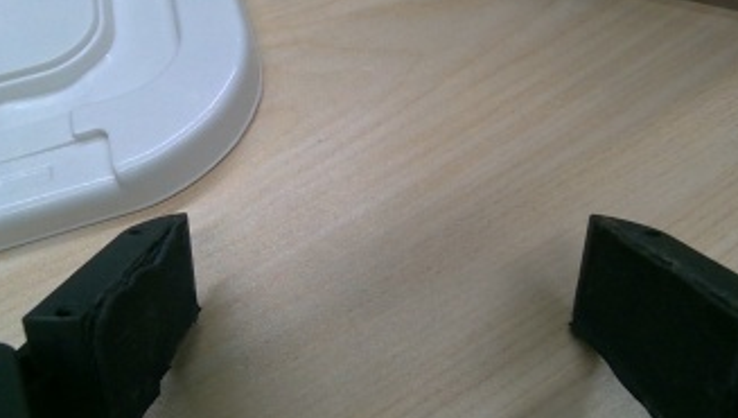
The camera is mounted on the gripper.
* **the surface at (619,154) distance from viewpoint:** 127 millimetres
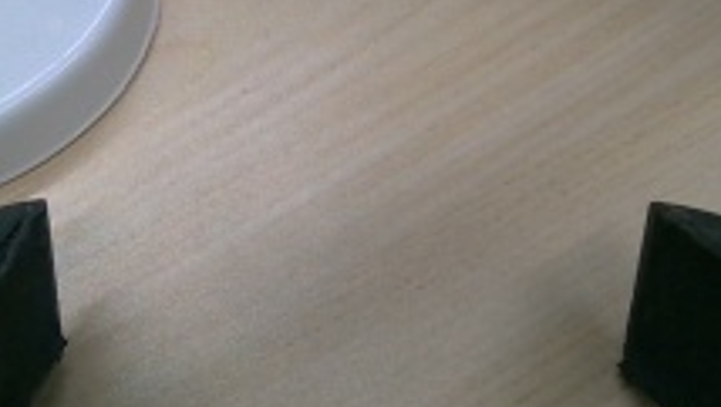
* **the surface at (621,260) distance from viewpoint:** 115 millimetres
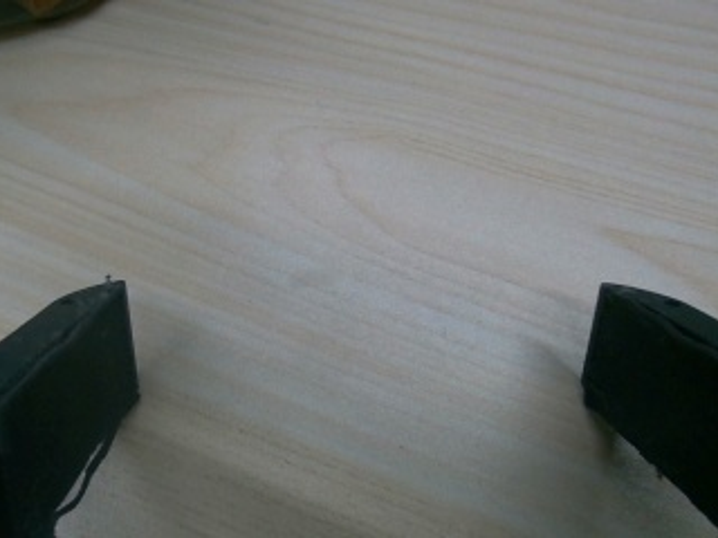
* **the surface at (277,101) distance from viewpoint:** 133 millimetres
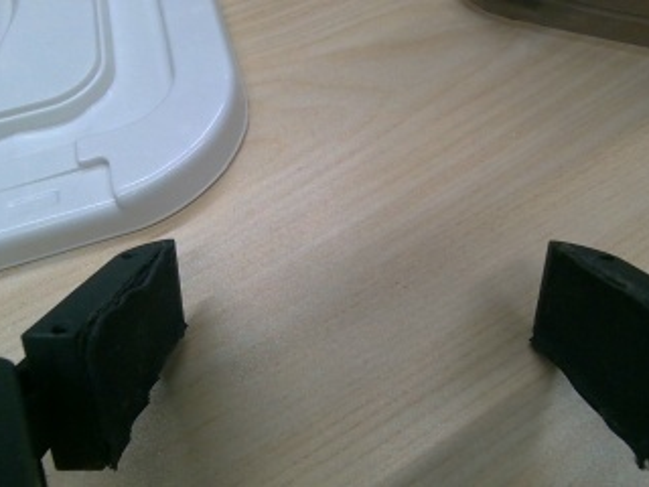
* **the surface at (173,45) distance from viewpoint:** 131 millimetres
